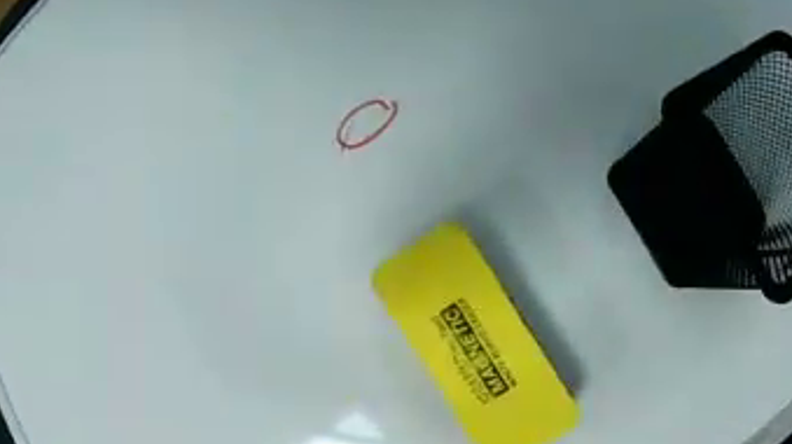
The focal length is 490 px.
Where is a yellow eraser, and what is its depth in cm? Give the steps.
Location: (440, 290)
Opposite edges: (431, 374), (519, 317)
Span in pixels = √((519 − 431)² + (374 − 317)²) = 105 px
Real span ≈ 4.6 cm
Distance = focal length × real span / span in pixels = 490 × 4.6 / 105 = 21.5 cm
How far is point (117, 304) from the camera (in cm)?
26.6
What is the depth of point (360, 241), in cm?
24.7
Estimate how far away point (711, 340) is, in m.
0.224
